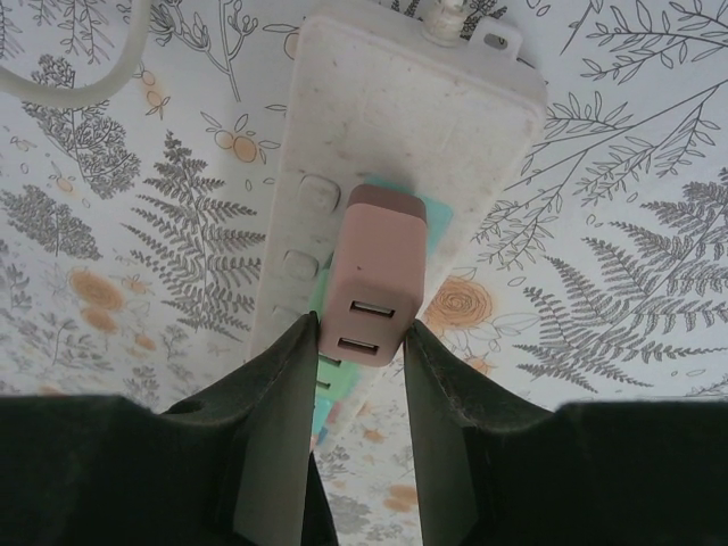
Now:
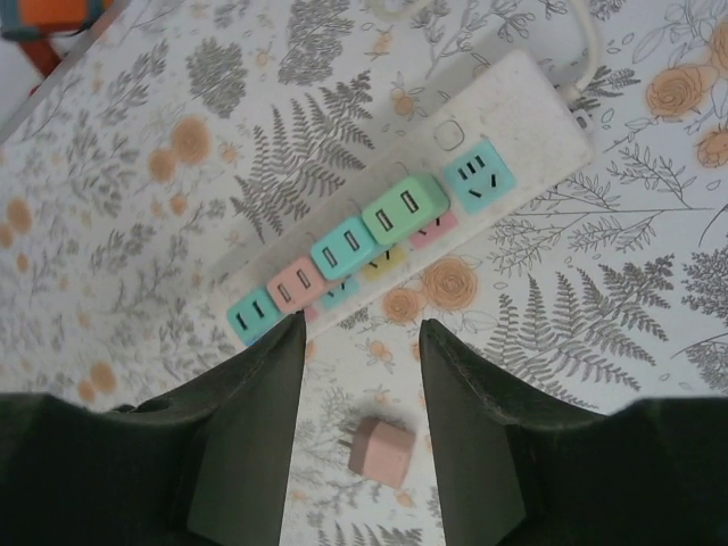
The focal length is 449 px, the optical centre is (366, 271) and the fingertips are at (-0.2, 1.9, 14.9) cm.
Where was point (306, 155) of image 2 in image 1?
[200, 253]
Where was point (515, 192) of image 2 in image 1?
[460, 221]
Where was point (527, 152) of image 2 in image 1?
[438, 165]
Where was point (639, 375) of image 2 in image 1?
out of view
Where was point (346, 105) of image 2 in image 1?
[186, 184]
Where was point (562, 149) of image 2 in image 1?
[487, 135]
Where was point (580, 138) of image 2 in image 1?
[506, 105]
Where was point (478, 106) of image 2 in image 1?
[323, 141]
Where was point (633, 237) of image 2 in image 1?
[679, 148]
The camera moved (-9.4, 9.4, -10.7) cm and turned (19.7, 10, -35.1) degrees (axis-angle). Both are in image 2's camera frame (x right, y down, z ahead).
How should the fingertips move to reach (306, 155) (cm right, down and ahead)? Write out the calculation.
Match in image 1: (200, 253)
Lens distortion: small
Without the rotation = (200, 253) rotated by (-19.7, -10, 35.1) degrees = (104, 278)
Disparity in x = 104 − 306 = -202 px
Pixels from centre = 104 − 366 = -262 px
Depth = (focal length × move right − pixels from centre × move ahead) / disparity = (449 × (-9.4) − (-262) × (-10.7)) / (-202) = (-4220.6 − 2803.4) / (-202) = -7024 / (-202) = 34.8 cm
Right of the camera = (x − centre x) × depth / focal length = (306 − 366) × 34.8 / 449 = -4.7 cm
Down from the camera = (y − centre y) × depth / focal length = (155 − 271) × 34.8 / 449 = -9.0 cm
Offset = (right, down, depth) − fingertips = (-4.7, -9.0, 34.8) − (-0.2, 1.9, 14.9) = (-4.5, -10.9, 19.9) cm
Between the fingers? no
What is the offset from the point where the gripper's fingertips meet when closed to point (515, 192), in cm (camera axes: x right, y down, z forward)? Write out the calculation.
Match in image 1: (460, 221)
Lens distortion: small
Without the rotation = (460, 221) rotated by (-19.7, -10, 35.1) degrees = (351, 409)
Disparity in y = 409 − 192 = 217 px
Pixels from centre = 409 − 271 = 138 px
Depth = (focal length × move down − pixels from centre × move ahead) / disparity = (449 × 9.4 − 138 × (-10.7)) / 217 = (4220.6 − (-1476.6)) / 217 = 5697.2 / 217 = 26.3 cm
Right of the camera = (x − centre x) × depth / focal length = (515 − 366) × 26.3 / 449 = 8.7 cm
Down from the camera = (y − centre y) × depth / focal length = (192 − 271) × 26.3 / 449 = -4.6 cm
Offset = (right, down, depth) − fingertips = (8.7, -4.6, 26.3) − (-0.2, 1.9, 14.9) = (8.9, -6.5, 11.4) cm
Between the fingers? no
